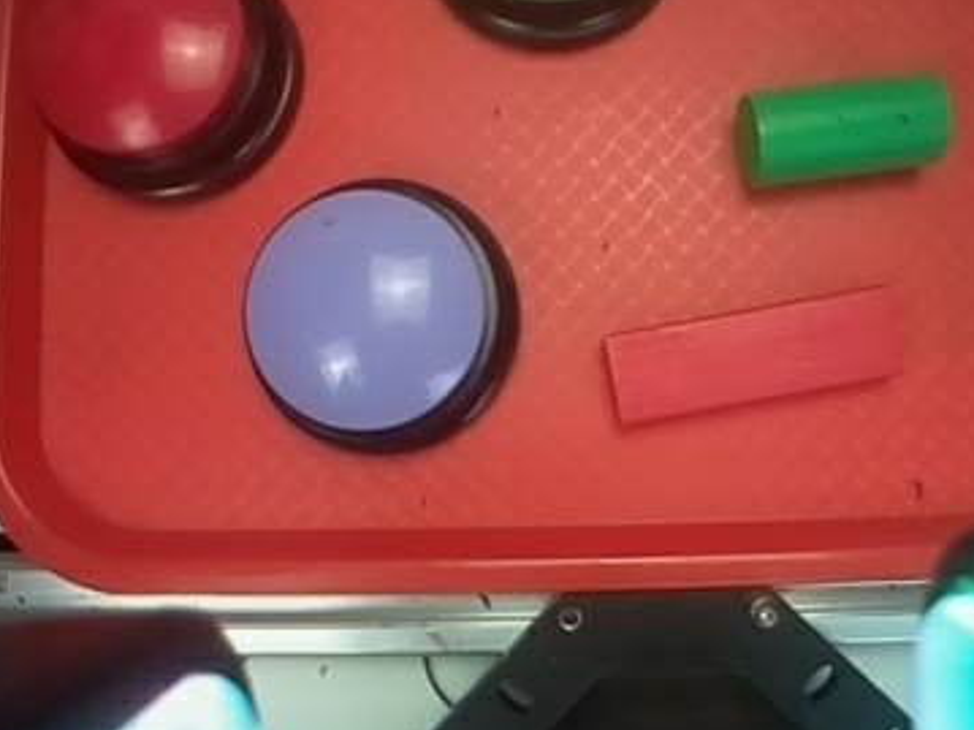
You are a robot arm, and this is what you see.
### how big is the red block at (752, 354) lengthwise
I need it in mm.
93 millimetres or so.

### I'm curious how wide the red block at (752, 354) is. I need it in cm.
Close to 2.9 centimetres.

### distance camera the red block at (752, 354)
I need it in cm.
Maybe 27.7 centimetres.

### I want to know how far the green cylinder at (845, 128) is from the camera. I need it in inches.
Approximately 10.4 inches.

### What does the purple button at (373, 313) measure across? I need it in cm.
The purple button at (373, 313): about 8.0 centimetres.

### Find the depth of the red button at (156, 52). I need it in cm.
That's 25.9 centimetres.

